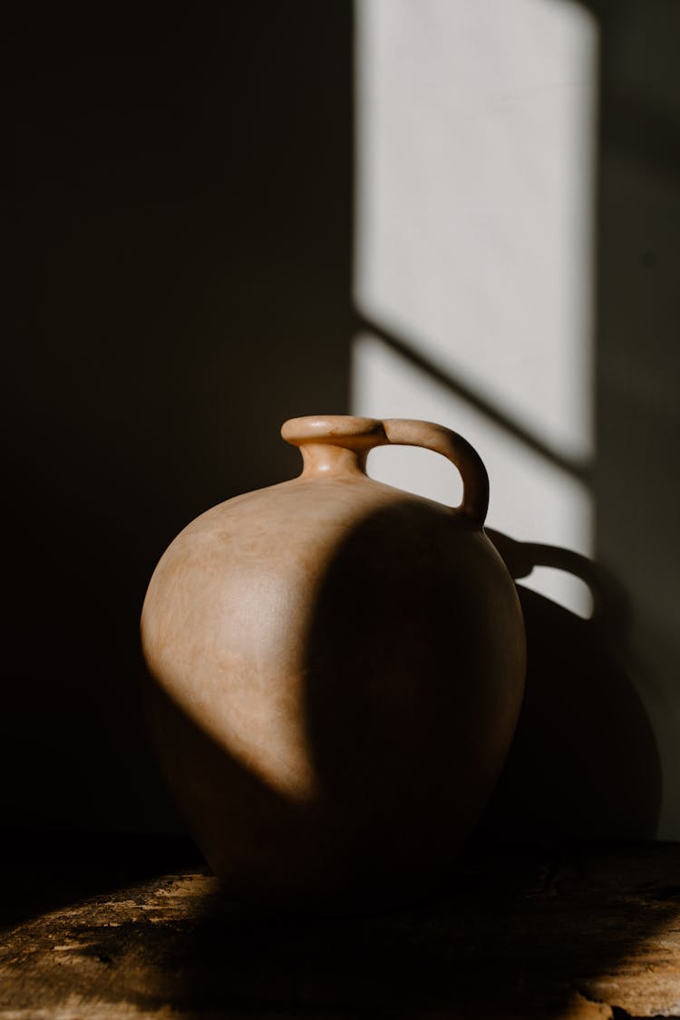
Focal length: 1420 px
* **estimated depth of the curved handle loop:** 1053 mm
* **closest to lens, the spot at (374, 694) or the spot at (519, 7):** the spot at (374, 694)
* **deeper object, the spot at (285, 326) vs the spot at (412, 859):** the spot at (285, 326)
